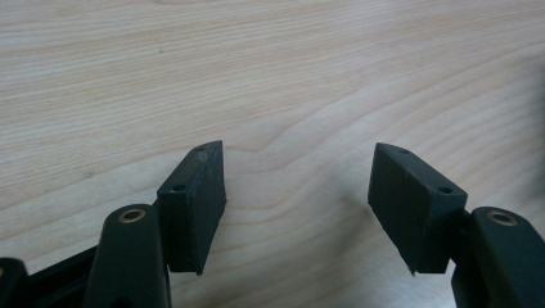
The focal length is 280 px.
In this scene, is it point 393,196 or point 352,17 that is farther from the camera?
point 352,17

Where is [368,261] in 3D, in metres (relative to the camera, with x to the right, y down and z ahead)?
(0.034, 0.039, 0.100)

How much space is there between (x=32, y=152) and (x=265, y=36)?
119mm

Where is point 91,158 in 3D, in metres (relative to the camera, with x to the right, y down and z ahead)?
(-0.073, 0.002, 0.112)

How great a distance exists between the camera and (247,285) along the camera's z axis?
0.094m

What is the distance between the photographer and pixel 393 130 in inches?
5.02

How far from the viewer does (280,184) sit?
0.112 m

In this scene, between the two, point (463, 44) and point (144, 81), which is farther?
point (463, 44)

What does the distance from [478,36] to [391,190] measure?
0.143 meters

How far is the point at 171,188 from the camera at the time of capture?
0.219 ft

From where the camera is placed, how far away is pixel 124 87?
129mm

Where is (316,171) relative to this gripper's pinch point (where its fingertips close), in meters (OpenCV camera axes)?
(0.009, 0.000, 0.002)

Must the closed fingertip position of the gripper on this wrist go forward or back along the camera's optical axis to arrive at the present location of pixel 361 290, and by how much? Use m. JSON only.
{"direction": "back", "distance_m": 0.018}

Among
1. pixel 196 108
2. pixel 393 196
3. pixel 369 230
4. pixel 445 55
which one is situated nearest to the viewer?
pixel 393 196

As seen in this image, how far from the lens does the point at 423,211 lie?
6.8 cm

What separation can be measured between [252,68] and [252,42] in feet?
0.061

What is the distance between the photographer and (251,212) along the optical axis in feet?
0.347

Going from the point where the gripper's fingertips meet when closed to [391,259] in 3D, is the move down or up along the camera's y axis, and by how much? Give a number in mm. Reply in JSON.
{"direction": "down", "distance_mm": 31}

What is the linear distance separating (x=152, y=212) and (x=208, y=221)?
17 mm

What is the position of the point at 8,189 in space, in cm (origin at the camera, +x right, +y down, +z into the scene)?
(-10.0, 1.3, 10.4)

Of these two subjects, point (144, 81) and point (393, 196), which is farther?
point (144, 81)

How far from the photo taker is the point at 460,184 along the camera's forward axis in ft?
0.384

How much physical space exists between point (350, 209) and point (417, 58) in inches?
3.85

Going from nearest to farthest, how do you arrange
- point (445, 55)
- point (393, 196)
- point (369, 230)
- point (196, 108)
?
point (393, 196)
point (369, 230)
point (196, 108)
point (445, 55)

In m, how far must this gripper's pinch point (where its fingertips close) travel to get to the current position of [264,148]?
0.017

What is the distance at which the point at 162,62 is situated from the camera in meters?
0.138

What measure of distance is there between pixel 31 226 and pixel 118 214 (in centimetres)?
6.2
